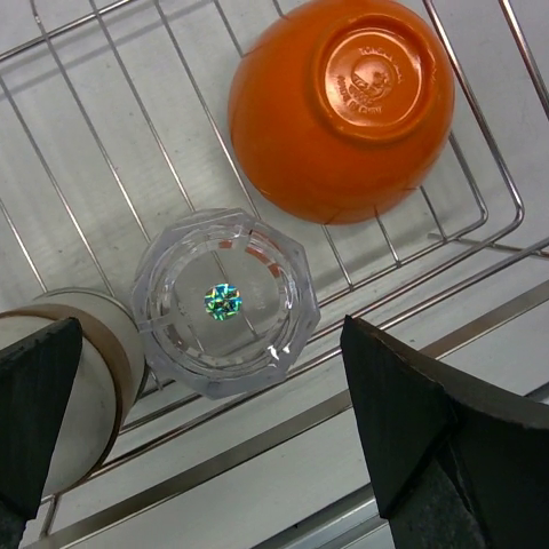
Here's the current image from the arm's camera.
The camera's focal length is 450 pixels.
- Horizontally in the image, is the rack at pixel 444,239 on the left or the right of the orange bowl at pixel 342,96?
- Right.
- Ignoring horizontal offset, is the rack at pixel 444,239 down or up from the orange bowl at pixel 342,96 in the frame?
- Down.
